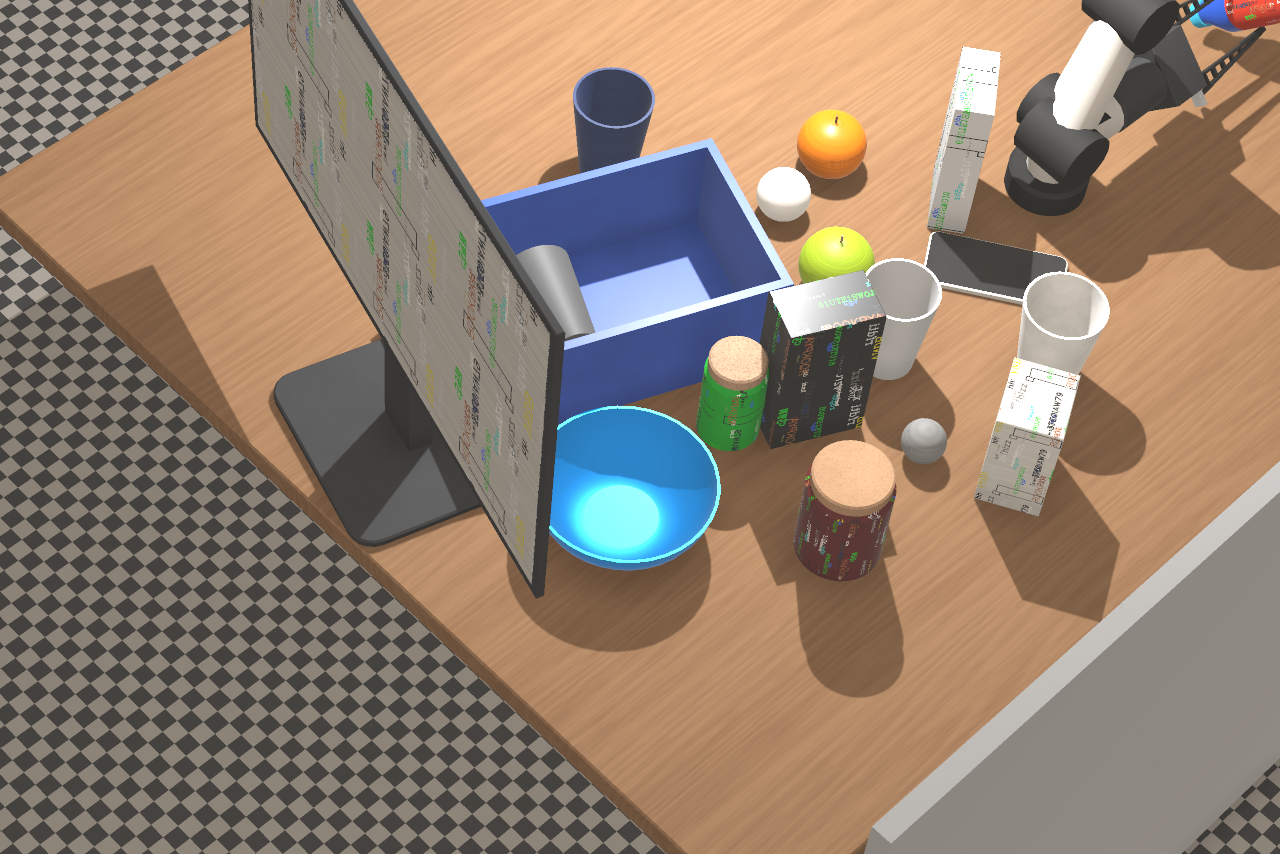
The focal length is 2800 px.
- depth of the monitor near <417, 296>: 2.5m.
- the jar near <732, 393> distance from lens: 2.7m.
- estimated depth of the cup near <611, 116>: 2.9m.
- camera depth of the spot at <581, 476>: 2.7m.
- shallower of the spot at <321, 367> and the spot at <377, 644>: The spot at <321, 367>.
- distance from camera to the spot at <607, 459>: 2.7m.
